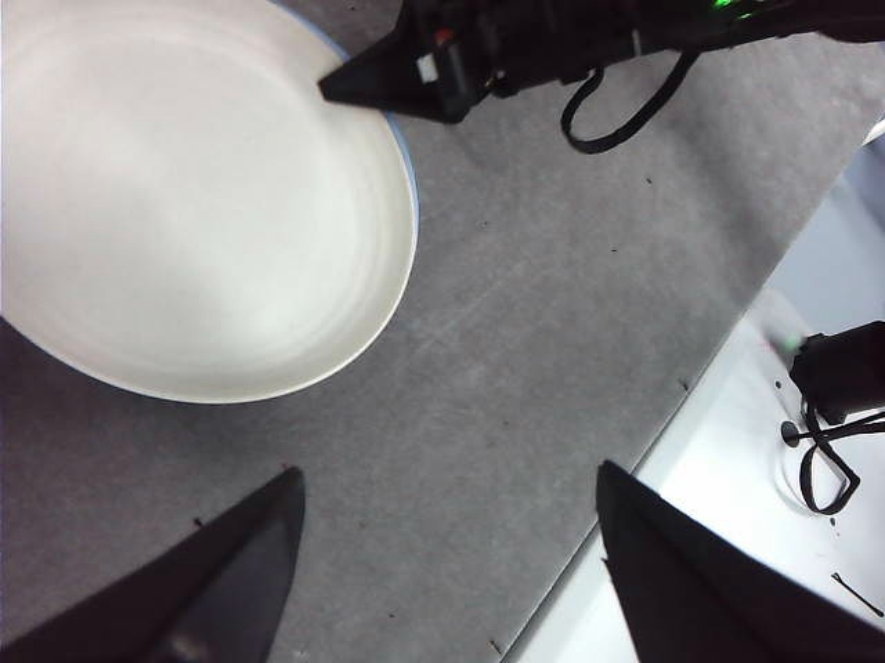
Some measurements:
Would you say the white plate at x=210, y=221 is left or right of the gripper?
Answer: Left
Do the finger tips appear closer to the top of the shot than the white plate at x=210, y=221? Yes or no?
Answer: No
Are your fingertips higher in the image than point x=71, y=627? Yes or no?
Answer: Yes
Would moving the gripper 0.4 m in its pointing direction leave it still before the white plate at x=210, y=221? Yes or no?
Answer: No
